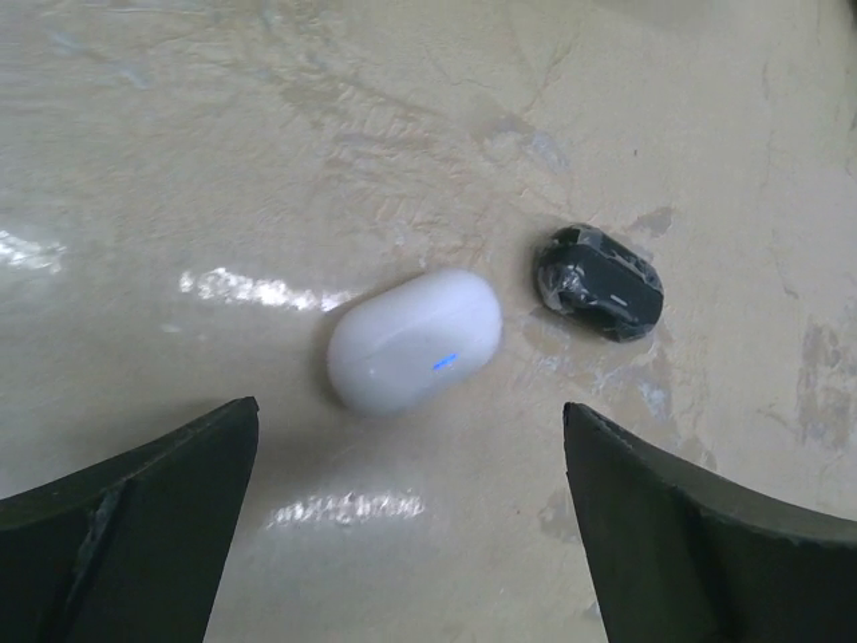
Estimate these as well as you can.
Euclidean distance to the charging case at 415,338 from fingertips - 30mm
